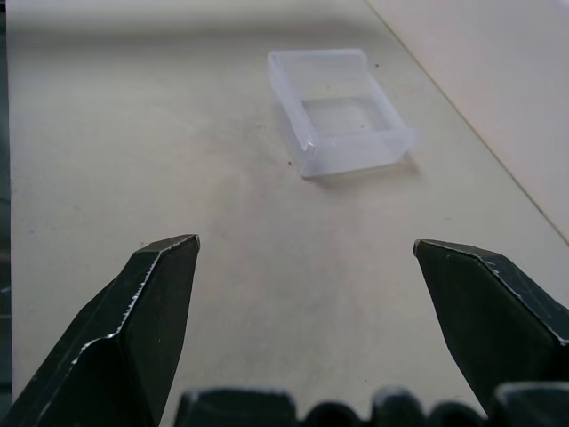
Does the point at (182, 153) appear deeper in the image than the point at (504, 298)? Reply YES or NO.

YES

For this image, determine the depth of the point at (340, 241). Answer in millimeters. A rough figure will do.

approx. 244 millimeters

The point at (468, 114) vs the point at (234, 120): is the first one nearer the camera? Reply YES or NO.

NO

